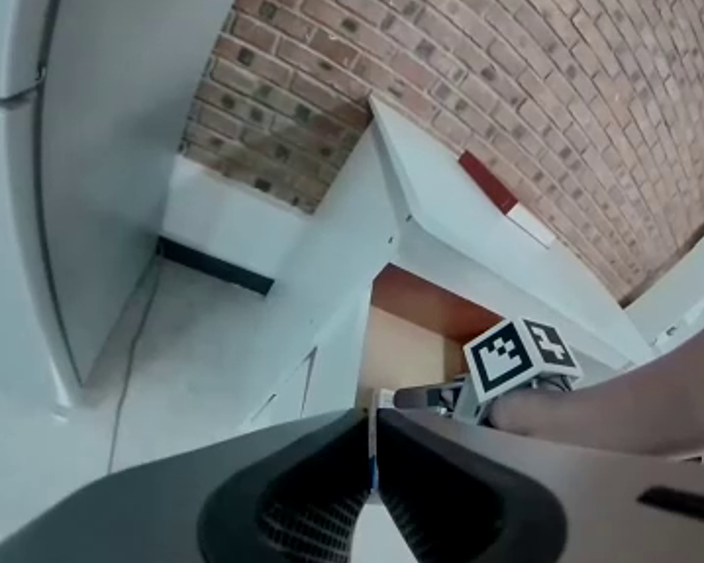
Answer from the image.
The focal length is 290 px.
What's the depth to the point at (116, 216)?
A. 27.3 inches
B. 18.9 inches
C. 13.1 inches
D. 9.1 inches
B. 18.9 inches
How far is the point at (524, 159) from where the picture was taken?
A. 17.9 inches
B. 31.9 inches
B. 31.9 inches
Check: the point at (212, 301) nearer than 20 inches to camera?
A. No
B. Yes
A. No
